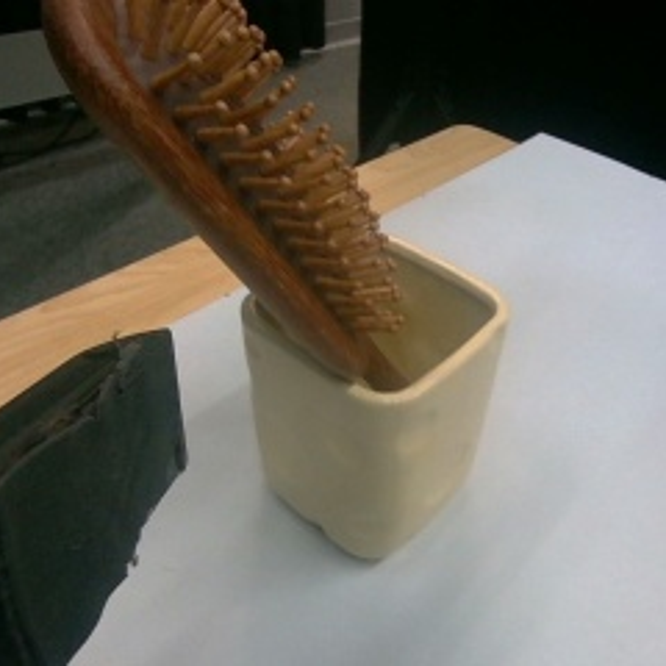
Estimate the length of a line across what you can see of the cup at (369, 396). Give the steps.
Physical size ≈ 10.0 cm
Edges: (247, 366), (481, 424)
Apparent size = √((481 - 247)² + (424 - 366)²) = 241 px
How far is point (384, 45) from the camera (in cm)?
141.3
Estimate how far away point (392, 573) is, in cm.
26.4
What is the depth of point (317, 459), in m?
0.23
